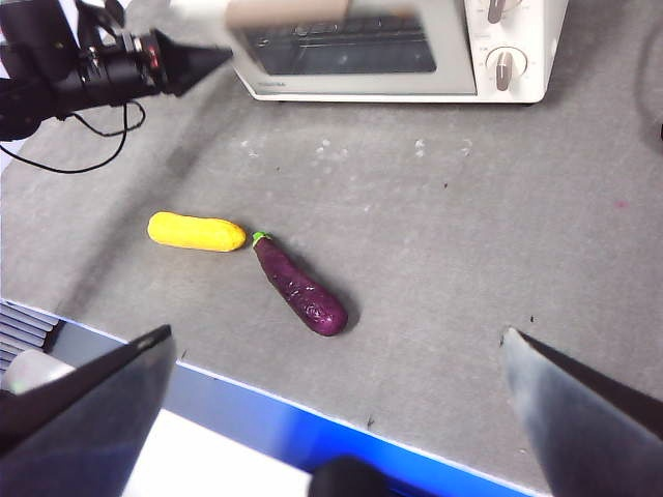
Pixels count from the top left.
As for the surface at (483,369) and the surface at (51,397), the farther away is the surface at (483,369).
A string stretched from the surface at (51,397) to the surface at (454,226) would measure 41 cm.
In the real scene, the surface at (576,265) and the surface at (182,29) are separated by 75 cm, point to point.
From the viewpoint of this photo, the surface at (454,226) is 46 cm away.
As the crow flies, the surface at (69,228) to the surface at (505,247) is 58 cm.
